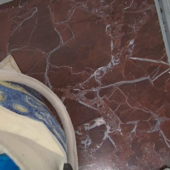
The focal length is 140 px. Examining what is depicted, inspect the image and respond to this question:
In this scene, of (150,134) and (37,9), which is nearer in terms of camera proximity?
(37,9)

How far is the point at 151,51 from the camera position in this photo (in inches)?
14.00

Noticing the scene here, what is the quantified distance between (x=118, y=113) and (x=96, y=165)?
0.132 metres

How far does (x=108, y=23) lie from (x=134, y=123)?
0.226m

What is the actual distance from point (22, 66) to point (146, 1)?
0.319 meters

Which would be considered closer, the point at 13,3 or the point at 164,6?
the point at 13,3

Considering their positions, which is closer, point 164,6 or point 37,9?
point 37,9

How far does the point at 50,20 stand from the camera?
33.6cm

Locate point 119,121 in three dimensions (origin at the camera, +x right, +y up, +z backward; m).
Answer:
(0.078, -0.082, -0.350)

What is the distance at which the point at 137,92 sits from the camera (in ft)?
1.160

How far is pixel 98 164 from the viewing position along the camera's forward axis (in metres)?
0.347

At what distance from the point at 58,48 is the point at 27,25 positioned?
0.097 meters

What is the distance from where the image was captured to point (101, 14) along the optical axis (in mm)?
346

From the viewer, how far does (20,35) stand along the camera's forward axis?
0.329 m

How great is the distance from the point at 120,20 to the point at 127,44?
0.055 meters

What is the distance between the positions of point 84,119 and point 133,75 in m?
0.148

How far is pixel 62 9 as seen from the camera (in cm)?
33.8

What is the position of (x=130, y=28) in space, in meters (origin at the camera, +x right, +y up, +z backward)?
(0.100, 0.121, -0.352)

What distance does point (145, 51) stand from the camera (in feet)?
1.163

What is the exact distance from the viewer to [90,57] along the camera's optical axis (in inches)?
13.56

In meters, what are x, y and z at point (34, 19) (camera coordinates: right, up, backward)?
(-0.127, 0.153, -0.332)
